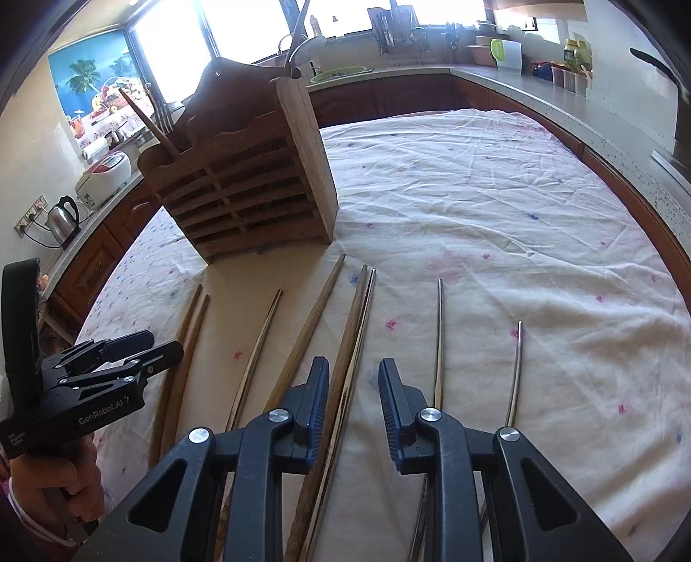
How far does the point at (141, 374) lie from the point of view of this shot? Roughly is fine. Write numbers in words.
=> thirteen centimetres
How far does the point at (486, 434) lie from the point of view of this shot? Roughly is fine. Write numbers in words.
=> seven centimetres
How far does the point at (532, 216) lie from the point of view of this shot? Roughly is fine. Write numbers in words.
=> nineteen centimetres
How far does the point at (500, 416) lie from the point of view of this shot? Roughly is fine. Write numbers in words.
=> eleven centimetres
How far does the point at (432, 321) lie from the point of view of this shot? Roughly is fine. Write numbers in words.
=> fifteen centimetres
